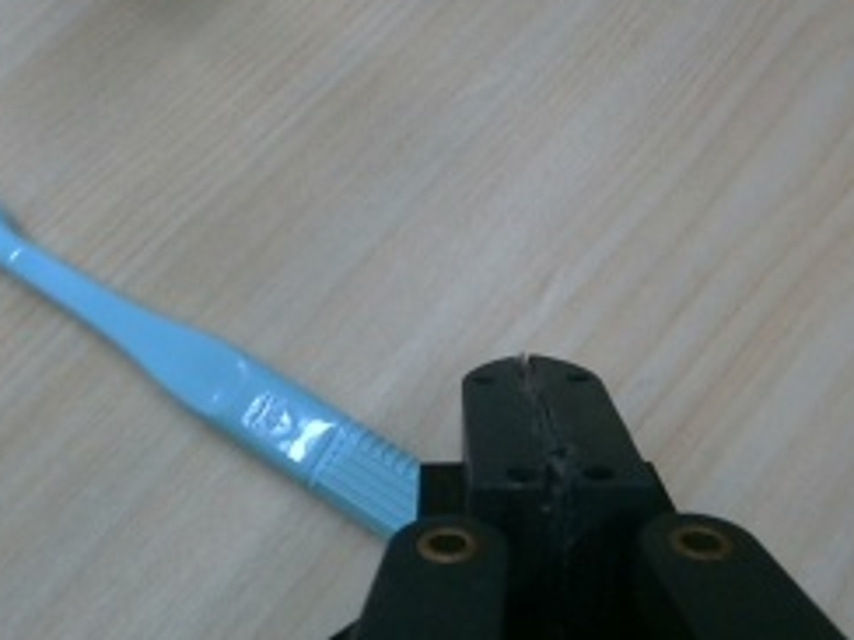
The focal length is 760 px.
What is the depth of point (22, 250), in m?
0.13
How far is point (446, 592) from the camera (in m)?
0.06
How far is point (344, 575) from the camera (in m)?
0.12
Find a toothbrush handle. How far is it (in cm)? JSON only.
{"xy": [250, 403], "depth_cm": 12.3}
